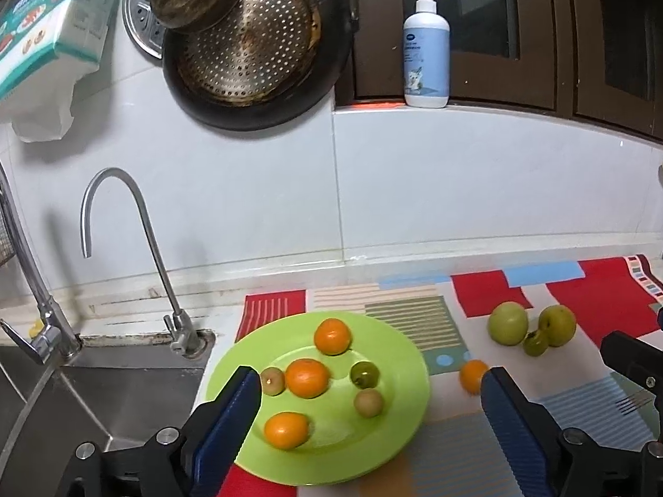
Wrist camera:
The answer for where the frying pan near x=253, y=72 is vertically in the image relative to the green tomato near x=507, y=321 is up.
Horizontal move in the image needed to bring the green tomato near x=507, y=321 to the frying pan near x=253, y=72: left.
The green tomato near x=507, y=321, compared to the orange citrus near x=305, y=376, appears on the right side in the image.
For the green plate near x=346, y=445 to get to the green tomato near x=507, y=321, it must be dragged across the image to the right.
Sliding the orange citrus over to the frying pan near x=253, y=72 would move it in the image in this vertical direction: up.
